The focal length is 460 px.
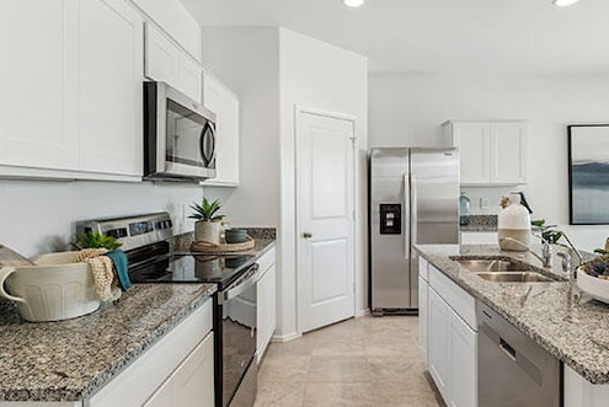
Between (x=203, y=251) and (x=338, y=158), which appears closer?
(x=203, y=251)

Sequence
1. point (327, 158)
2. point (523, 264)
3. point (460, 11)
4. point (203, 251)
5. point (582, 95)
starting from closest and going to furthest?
1. point (523, 264)
2. point (203, 251)
3. point (460, 11)
4. point (327, 158)
5. point (582, 95)

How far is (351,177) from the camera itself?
455cm

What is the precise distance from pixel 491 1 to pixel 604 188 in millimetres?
3240

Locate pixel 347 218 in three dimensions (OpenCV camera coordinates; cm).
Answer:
(43, 15, 451)

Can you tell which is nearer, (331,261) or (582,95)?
(331,261)

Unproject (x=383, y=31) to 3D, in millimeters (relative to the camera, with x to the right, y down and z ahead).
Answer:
(689, -1501, 3959)

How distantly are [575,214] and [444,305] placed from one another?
151 inches

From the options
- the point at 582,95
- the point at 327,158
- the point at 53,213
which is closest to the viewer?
the point at 53,213

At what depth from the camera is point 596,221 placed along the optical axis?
5.30 metres

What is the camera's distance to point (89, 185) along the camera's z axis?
2.25 meters

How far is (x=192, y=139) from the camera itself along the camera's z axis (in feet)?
8.44

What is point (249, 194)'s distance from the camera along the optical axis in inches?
155

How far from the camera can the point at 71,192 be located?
2.12 m

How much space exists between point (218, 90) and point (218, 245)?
1.12 meters

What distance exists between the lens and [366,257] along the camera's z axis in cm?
470

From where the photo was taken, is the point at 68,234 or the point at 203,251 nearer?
the point at 68,234

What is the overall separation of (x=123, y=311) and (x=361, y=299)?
337 cm

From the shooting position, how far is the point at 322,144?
14.0 feet

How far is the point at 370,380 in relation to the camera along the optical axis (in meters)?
3.06

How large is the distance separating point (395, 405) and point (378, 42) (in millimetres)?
3121

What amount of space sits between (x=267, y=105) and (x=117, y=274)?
8.35 feet

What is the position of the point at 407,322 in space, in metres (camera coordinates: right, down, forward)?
(1.01, 1.16, 4.40)
